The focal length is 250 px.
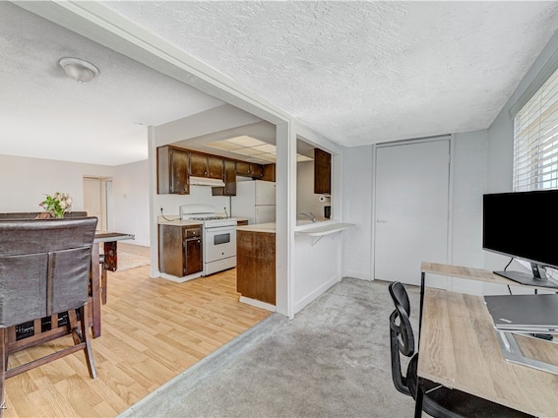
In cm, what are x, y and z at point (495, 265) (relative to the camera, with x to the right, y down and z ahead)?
(211, 55, 257)

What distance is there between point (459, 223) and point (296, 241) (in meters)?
2.26

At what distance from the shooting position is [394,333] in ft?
3.97

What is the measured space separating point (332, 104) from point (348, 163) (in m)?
1.98

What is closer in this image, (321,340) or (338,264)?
(321,340)

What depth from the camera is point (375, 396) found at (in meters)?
1.65

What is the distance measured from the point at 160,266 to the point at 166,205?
1.01m

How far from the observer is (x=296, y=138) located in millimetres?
2894

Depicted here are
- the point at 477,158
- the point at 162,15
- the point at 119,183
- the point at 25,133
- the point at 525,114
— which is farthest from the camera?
the point at 119,183

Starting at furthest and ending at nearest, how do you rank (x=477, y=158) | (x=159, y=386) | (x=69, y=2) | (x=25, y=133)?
(x=25, y=133) > (x=477, y=158) > (x=159, y=386) > (x=69, y=2)

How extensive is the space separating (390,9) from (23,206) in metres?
8.16

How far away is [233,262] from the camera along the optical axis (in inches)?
179

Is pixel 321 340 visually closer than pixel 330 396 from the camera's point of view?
No

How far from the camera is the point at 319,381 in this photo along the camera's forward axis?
5.82 feet

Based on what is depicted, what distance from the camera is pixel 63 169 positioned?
6347 millimetres

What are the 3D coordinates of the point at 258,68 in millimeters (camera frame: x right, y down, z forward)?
(-145, -951, 1678)

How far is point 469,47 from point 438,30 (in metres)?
0.31

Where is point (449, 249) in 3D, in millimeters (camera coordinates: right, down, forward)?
(2269, 538, 3484)

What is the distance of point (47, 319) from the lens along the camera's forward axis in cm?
208

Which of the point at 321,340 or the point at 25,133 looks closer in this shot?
the point at 321,340

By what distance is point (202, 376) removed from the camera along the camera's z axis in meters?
1.76

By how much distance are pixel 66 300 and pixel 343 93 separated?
253cm

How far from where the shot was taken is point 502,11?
1.22m
